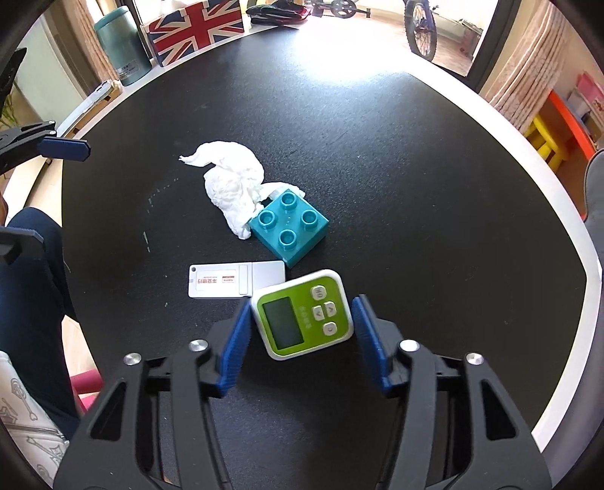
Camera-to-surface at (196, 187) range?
15.5 centimetres
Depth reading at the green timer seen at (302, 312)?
11.2 centimetres
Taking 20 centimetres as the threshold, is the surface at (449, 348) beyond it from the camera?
No
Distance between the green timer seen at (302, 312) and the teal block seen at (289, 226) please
4.5 centimetres
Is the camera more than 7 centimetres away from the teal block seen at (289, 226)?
Yes
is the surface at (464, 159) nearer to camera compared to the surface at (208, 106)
Yes
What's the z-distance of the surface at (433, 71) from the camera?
22.7 centimetres
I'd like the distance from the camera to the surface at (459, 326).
11.7 centimetres
